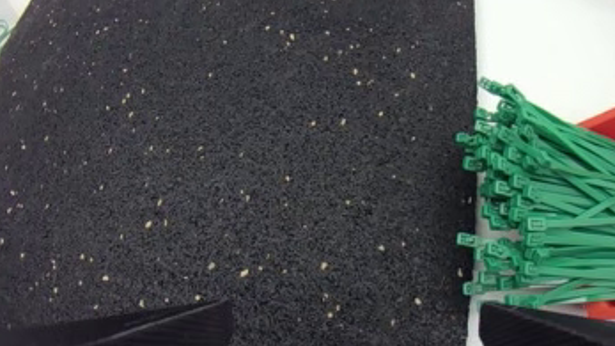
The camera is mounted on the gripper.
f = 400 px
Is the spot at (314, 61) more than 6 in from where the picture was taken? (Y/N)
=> Y.
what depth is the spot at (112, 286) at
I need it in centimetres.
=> The camera is 29.3 cm from the spot at (112, 286).
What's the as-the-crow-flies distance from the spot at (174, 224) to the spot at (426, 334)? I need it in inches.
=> It's about 8.2 in.
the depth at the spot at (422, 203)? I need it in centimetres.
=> It's about 29.4 cm away.
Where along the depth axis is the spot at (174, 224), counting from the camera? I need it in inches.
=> Roughly 12.1 in from the viewpoint.
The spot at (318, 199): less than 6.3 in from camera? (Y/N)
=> N.
